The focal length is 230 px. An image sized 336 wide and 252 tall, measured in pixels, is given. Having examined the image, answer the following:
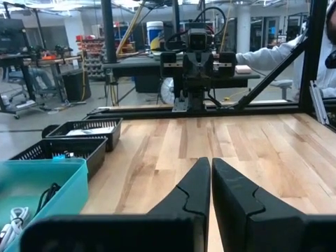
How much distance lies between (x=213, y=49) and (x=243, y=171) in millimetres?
319

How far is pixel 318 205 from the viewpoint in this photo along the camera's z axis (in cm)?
30.9

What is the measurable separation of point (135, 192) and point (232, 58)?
398 mm

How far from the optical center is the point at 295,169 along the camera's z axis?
389mm

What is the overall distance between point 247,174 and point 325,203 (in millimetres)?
126

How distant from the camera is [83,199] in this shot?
0.365 meters

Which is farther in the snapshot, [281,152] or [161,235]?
[281,152]

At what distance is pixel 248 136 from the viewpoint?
20.76 inches

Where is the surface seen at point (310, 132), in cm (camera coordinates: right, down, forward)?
(34.6, 1.4, 52.1)

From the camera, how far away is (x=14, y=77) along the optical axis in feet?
10.812

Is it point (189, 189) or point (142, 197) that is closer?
point (189, 189)

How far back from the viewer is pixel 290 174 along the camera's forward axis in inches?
14.91

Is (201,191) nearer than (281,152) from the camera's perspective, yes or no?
Yes

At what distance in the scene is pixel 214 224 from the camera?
0.985ft

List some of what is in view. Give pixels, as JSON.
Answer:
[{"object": "pale cable", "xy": [12, 218]}]

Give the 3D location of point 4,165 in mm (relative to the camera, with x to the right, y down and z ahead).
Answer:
(-283, 68, 419)

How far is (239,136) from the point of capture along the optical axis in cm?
53.2

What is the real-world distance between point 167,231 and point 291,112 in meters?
0.723
